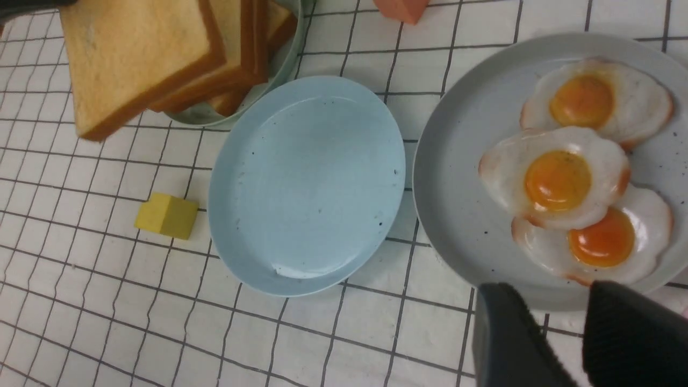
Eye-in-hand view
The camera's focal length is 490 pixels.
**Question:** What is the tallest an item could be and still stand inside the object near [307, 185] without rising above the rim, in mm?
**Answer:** 15

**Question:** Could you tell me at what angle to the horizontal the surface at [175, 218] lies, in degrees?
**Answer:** 88

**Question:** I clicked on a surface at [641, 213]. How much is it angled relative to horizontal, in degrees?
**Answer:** 2

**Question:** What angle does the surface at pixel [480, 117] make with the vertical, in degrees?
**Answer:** 81

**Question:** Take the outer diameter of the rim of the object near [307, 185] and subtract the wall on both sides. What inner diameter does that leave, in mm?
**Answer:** 175

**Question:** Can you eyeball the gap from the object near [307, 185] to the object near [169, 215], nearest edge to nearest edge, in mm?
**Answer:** 26

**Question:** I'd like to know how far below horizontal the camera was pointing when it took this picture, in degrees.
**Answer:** 58

